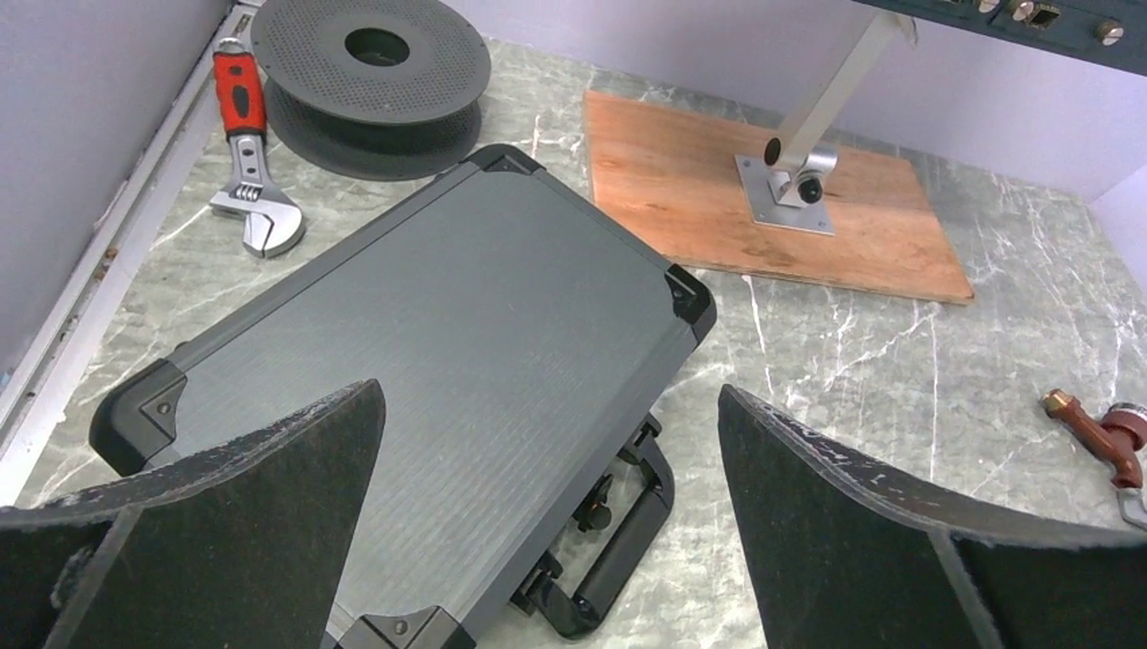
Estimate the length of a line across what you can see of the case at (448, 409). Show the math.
Real span ≈ 27.8 cm
Edge pixels: (288, 277), (636, 564)
Span in pixels = √((636 − 288)² + (564 − 277)²) = 451 px
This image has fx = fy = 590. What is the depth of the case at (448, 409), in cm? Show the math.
Depth = focal length × real span ÷ span in pixels = 590 × 27.8 ÷ 451 = 36.4 cm
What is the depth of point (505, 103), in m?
0.617
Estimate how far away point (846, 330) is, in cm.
57.6
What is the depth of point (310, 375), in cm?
30.4
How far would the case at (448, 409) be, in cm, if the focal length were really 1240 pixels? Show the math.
Depth = focal length × real span ÷ span in pixels = 1240 × 27.8 ÷ 451 = 76.4 cm
